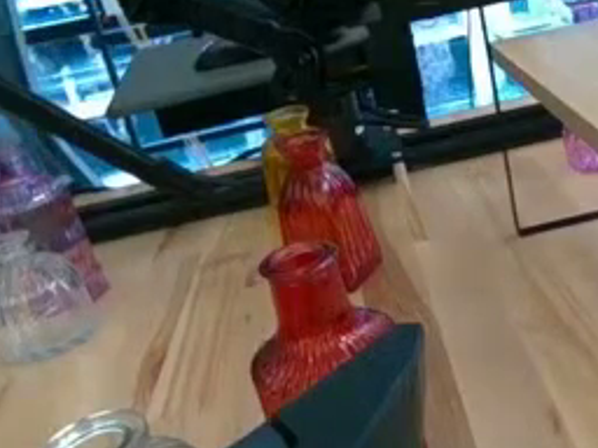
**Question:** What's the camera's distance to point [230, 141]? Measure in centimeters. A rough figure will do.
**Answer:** 114 cm

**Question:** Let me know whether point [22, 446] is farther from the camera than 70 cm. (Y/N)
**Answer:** N

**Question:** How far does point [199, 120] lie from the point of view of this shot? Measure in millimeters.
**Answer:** 1124 mm

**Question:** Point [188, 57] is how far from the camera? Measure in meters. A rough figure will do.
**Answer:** 1.34 m

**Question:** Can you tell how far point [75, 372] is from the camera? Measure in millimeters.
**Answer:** 544 mm

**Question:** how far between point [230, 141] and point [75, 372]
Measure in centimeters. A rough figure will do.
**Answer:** 64 cm

